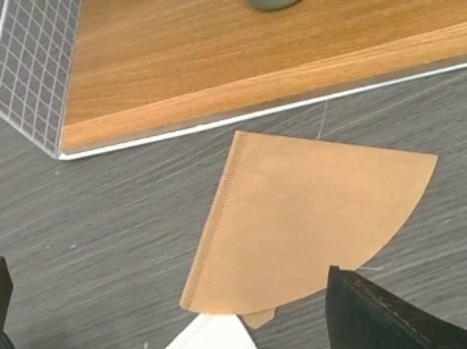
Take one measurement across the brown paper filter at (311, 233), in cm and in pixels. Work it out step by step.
True span ≈ 9.7 cm
Edges: (215, 201), (374, 254)
Span in pixels = √((374 − 215)² + (254 − 201)²) = 168 px
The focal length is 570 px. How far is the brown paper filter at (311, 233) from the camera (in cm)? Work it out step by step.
Depth = focal length × true span ÷ span in pixels = 570 × 9.7 ÷ 168 = 32.9 cm
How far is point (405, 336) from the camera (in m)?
0.10
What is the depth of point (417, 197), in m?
0.29
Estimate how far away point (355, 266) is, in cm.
29.1
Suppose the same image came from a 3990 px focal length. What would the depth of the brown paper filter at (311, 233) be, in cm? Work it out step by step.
Depth = focal length × true span ÷ span in pixels = 3990 × 9.7 ÷ 168 = 230.4 cm
